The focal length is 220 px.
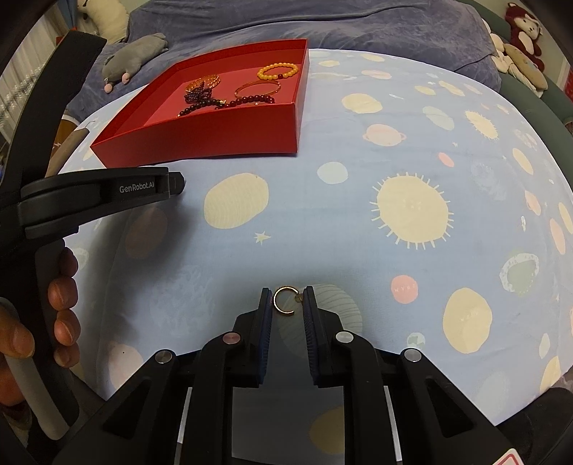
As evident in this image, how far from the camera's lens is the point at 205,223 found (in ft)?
0.53

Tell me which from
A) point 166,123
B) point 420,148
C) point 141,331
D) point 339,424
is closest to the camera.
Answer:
point 339,424

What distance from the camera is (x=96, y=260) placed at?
6.25 inches

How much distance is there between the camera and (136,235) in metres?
0.16

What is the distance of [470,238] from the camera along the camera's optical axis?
0.13 metres

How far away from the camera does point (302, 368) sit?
0.355 ft

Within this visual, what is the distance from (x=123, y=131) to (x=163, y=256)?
0.703 feet

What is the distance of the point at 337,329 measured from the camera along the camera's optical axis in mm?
86

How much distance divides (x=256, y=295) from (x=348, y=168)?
0.12m

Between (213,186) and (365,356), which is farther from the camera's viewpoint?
(213,186)

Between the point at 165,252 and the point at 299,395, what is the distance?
0.443 feet

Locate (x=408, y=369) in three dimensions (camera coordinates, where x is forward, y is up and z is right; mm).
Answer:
(56, -46, 41)

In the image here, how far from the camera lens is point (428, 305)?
115 millimetres

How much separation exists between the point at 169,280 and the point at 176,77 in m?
0.38

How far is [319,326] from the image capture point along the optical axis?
0.09 metres

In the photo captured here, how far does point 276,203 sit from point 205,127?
0.288ft

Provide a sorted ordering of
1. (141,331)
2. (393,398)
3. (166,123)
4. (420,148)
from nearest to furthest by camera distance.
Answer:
(393,398) < (141,331) < (166,123) < (420,148)

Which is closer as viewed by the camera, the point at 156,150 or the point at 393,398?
the point at 393,398

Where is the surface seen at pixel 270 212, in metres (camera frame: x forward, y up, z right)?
(0.160, 0.014, -0.011)

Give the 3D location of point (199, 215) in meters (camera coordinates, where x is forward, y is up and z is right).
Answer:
(0.165, 0.014, -0.068)

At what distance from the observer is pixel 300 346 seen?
0.12 metres

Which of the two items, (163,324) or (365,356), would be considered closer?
(365,356)

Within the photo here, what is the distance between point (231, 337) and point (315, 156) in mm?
155
